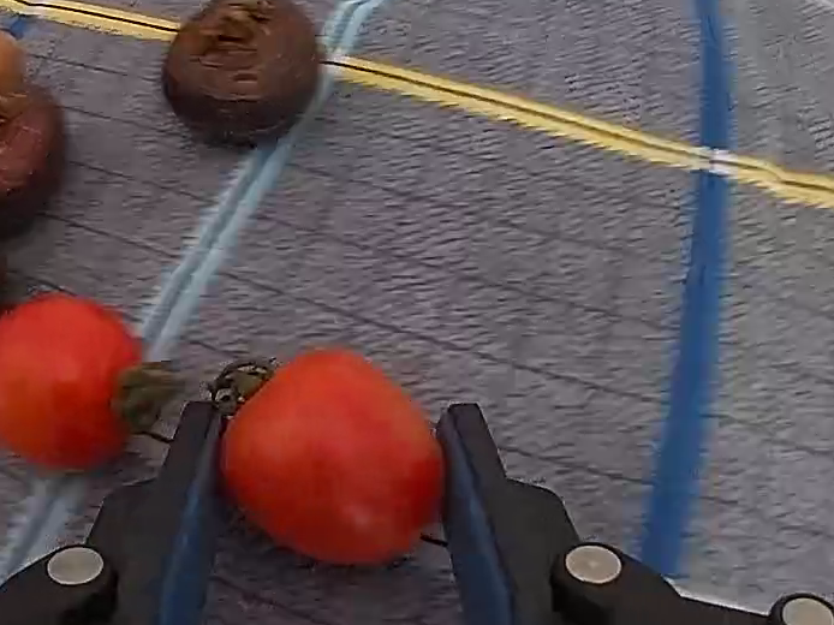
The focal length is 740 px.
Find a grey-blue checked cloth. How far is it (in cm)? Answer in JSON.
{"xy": [756, 94], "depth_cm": 18.3}
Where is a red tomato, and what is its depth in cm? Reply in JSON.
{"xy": [335, 454], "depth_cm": 9.9}
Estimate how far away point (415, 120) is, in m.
0.182
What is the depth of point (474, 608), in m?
0.085
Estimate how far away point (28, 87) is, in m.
0.169
